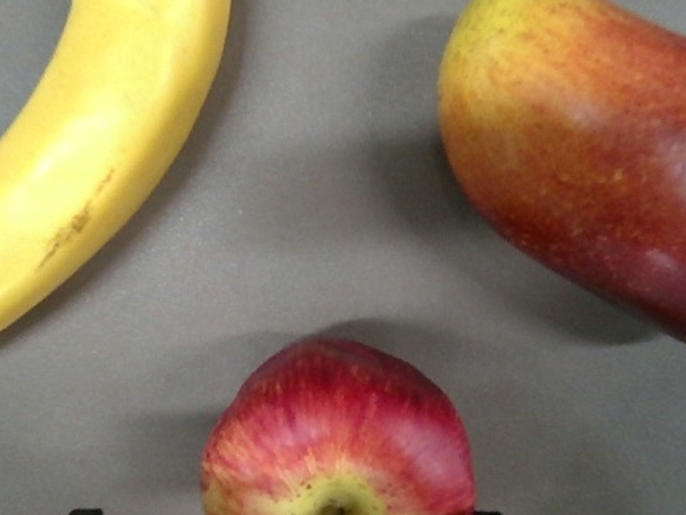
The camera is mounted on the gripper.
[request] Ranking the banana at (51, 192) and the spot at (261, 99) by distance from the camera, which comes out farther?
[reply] Farther: the spot at (261, 99)
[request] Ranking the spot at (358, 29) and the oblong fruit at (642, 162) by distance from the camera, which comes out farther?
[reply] Farther: the spot at (358, 29)
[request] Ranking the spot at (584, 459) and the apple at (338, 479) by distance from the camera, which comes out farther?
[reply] Farther: the spot at (584, 459)
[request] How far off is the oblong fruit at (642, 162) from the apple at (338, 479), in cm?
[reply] Looks like 9.6 cm.
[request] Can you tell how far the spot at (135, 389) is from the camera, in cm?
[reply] That's 19.8 cm.
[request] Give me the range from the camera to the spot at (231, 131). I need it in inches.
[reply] About 7.5 in from the camera.
